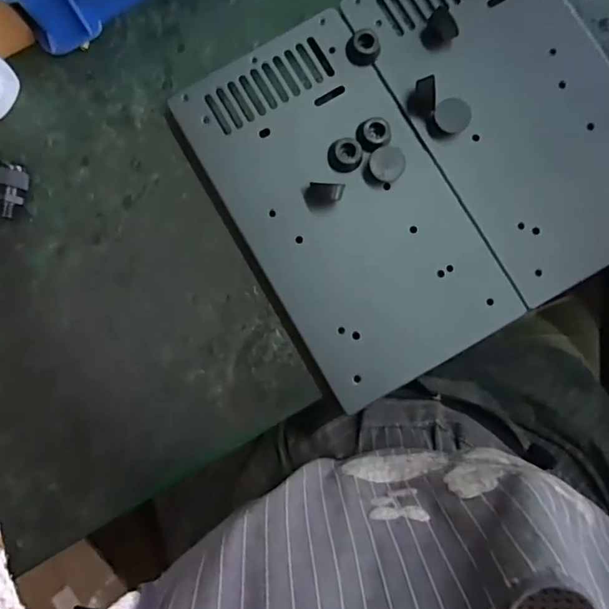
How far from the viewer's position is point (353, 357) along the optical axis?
14.43 inches

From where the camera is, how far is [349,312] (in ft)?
1.21

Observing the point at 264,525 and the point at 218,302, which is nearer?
the point at 264,525

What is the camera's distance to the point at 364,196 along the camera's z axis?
36.6 cm

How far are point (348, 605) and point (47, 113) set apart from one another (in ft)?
1.24

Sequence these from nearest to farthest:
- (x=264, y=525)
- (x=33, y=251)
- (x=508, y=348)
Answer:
(x=264, y=525)
(x=33, y=251)
(x=508, y=348)

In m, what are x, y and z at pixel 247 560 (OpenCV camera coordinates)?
(-0.029, 0.121, 0.249)

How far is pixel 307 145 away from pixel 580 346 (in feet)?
1.52

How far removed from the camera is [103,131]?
361 mm

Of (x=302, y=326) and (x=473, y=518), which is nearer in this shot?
(x=473, y=518)

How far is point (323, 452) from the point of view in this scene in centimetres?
43.8

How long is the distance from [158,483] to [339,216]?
0.23 m

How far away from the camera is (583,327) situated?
65.0 cm

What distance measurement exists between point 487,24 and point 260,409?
33.4 cm

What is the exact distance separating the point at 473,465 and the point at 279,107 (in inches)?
10.78

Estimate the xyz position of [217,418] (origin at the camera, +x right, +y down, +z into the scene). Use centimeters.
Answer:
(-6.6, 8.2, 36.7)

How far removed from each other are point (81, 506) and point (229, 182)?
26.1 cm

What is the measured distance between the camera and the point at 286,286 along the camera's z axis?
359 mm

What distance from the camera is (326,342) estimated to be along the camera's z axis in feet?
1.19

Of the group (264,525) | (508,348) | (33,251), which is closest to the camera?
(264,525)

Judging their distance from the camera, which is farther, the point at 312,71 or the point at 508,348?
the point at 508,348

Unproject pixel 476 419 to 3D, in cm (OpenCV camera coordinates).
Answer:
(14.2, 9.5, 45.8)

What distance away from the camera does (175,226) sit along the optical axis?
14.34 inches
